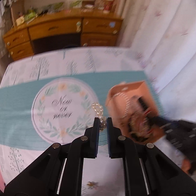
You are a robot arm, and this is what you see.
In this picture, how far from the camera is the point at (85, 63), in cm? -> Roughly 33 cm from the viewpoint.
closer one? the point at (162, 142) / the point at (39, 44) -> The point at (162, 142) is the nearer one.
Figure out whether the point at (129, 104) or the point at (151, 118) is nearer the camera. -> The point at (151, 118) is closer to the camera.
the depth at the point at (105, 152), in cm? -> The point at (105, 152) sits about 20 cm away.
